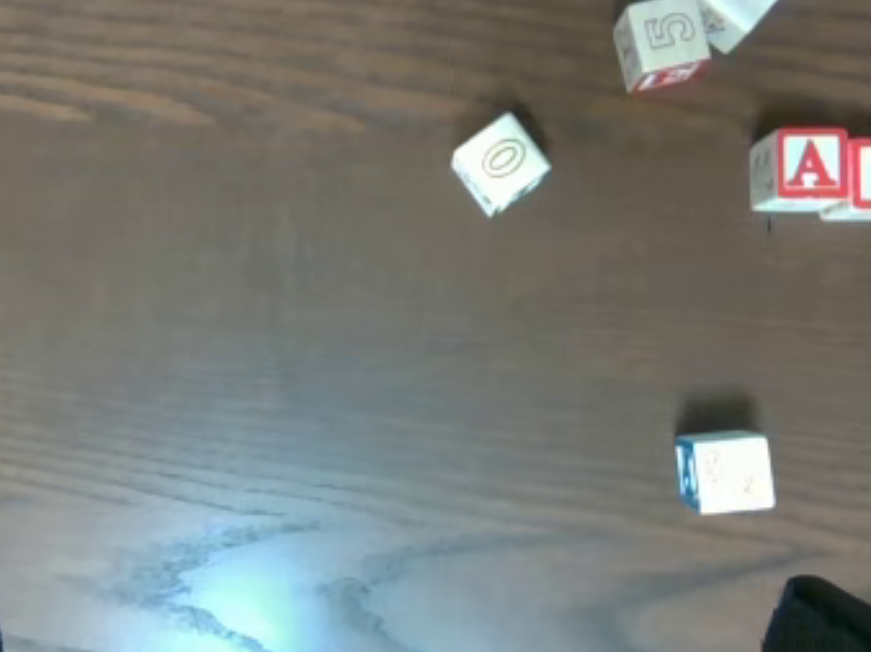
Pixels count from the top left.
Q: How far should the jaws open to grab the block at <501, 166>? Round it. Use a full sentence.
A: The block at <501, 166> is approximately 3 cm in width.
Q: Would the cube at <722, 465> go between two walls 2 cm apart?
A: nope
